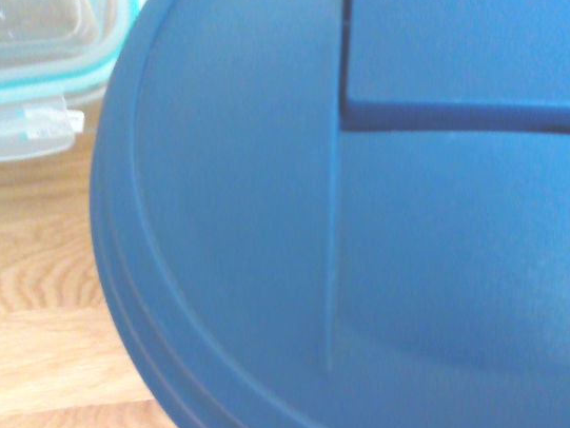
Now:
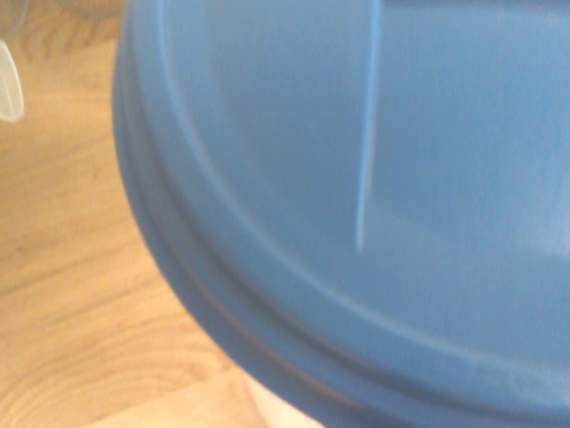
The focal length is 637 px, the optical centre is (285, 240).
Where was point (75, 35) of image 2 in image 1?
out of view
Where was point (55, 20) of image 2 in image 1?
out of view
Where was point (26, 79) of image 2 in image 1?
out of view
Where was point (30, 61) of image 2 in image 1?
out of view
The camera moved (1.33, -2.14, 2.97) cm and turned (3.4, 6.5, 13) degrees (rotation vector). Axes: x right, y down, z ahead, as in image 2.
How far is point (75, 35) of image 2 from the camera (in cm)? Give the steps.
Match in image 1: out of view, so can't triangulate
Depth: about 35.7 cm
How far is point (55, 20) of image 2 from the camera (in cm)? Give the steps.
Match in image 1: out of view, so can't triangulate
Depth: about 35.9 cm
